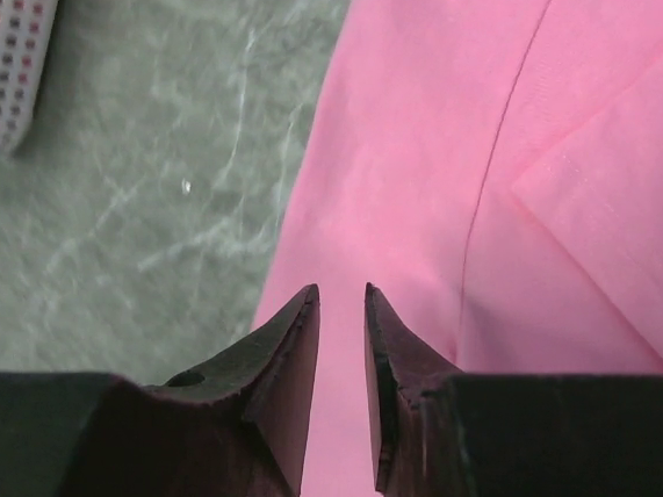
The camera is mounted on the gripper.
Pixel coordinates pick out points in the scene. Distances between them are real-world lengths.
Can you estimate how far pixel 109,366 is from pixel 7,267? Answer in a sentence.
Measured point to point, pixel 7,267 and pixel 109,366 are 13cm apart.
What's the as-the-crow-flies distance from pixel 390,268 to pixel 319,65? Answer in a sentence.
Measured in 3D, the distance from pixel 390,268 to pixel 319,65 is 10cm.
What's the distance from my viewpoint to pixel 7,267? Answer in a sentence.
The distance between the lens and pixel 7,267 is 37cm.
